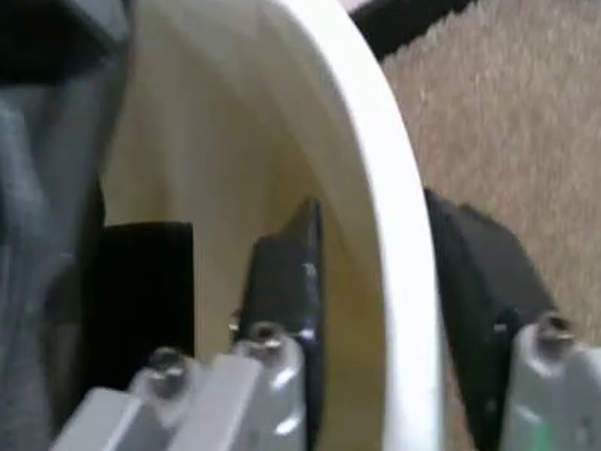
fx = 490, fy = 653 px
which one is more distant the surface at (x=216, y=118) or the surface at (x=61, y=17)
A: the surface at (x=216, y=118)
B: the surface at (x=61, y=17)
-> A
Which is further into the scene, the surface at (x=79, y=11) or the surface at (x=485, y=64)?
A: the surface at (x=79, y=11)
B: the surface at (x=485, y=64)
-> B
How far does the camera sit from the surface at (x=523, y=101)?
A: 40.7 centimeters
B: 81.7 centimeters
C: 163.7 centimeters
-> A
Work out how far the surface at (x=61, y=17) is from the surface at (x=523, y=101).
A: 74.6 centimeters
B: 36.6 centimeters
C: 151.9 centimeters
D: 309.4 centimeters
-> B
The surface at (x=309, y=11) is less than 30 centimeters from camera, true?
A: Yes
B: No
-> A
How long would a straight line from the surface at (x=216, y=118) to the surface at (x=324, y=9) be?
A: 3.7 centimeters
B: 6.6 centimeters
-> B
